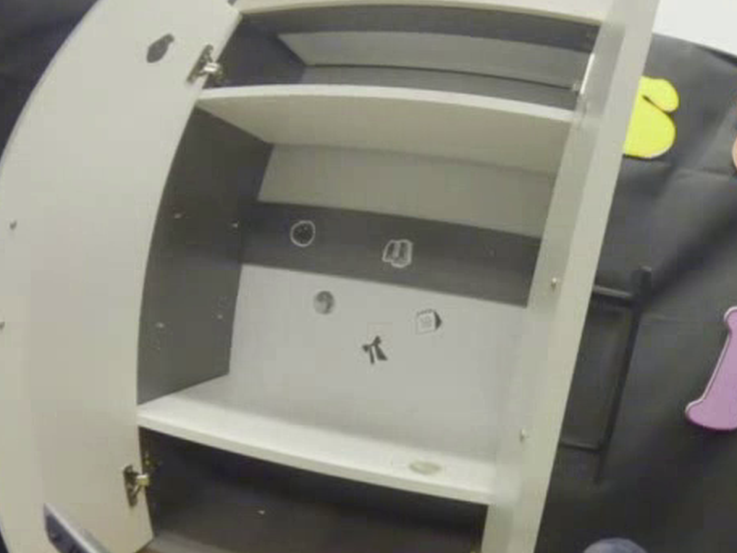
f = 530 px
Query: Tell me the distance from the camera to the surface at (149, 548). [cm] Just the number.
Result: 61.7
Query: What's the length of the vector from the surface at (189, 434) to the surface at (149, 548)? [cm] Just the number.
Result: 23.1
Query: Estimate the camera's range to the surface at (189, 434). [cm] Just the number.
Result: 60.5
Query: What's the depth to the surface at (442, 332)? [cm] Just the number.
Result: 77.2
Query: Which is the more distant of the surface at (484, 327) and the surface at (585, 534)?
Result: surface at (585, 534)
